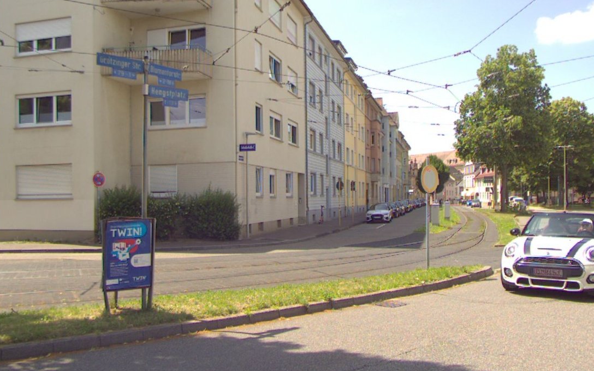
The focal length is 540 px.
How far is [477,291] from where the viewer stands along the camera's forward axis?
9.39 m

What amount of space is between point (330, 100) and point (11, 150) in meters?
28.0

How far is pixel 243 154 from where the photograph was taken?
80.6 ft

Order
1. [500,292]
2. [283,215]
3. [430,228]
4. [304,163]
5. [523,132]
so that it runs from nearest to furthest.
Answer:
[500,292], [430,228], [283,215], [304,163], [523,132]

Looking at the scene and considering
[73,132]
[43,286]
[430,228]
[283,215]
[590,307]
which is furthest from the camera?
[283,215]

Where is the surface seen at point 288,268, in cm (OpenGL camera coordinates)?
(-23, -196, -1320)

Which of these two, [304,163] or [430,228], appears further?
[304,163]

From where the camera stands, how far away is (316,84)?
132 ft

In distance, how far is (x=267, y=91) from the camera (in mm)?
28521

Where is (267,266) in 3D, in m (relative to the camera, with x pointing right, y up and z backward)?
(-0.77, -2.01, -13.85)

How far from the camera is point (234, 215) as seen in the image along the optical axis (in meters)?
23.3

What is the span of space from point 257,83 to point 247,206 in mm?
6085

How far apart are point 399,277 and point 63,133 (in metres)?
17.4

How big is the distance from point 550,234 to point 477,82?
54.6 meters

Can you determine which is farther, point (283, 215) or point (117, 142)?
point (283, 215)

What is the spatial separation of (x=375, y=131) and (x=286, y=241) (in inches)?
2012

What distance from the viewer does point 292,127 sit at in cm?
3392

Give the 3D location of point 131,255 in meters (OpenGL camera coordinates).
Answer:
(-2.16, -0.87, -6.87)

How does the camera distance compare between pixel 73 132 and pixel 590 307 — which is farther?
pixel 73 132

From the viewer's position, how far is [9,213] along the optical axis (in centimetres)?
2280

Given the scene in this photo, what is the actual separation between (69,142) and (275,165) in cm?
1135

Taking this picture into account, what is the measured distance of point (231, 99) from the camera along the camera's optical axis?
23.4 metres

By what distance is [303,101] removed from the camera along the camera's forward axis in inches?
1404
